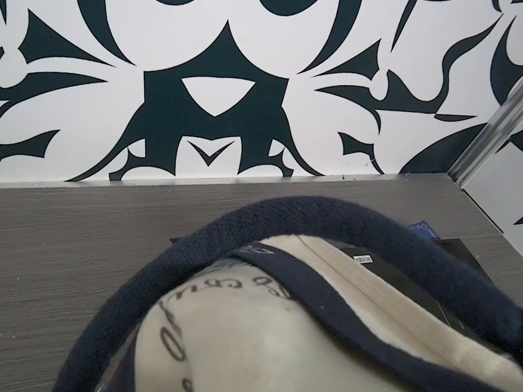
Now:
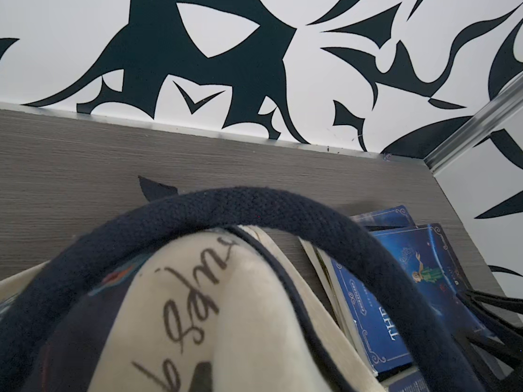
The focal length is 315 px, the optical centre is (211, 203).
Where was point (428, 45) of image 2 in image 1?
[418, 68]
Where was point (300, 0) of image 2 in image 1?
[287, 55]
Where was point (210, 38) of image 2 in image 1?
[213, 100]
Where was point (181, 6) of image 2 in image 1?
[185, 80]
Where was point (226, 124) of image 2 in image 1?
[240, 170]
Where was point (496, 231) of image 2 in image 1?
out of view
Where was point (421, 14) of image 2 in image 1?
[403, 44]
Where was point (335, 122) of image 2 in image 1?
[345, 152]
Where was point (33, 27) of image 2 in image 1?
[70, 119]
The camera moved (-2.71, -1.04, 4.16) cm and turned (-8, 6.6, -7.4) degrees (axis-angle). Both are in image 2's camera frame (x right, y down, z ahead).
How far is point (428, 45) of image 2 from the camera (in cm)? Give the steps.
In image 1: (418, 68)
Lens distortion: small, but non-square pixels can throw off triangulation
Estimated depth: about 51.0 cm
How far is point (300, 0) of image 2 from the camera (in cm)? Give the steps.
In image 1: (287, 55)
Lens distortion: small, but non-square pixels can throw off triangulation
Estimated depth: about 42.1 cm
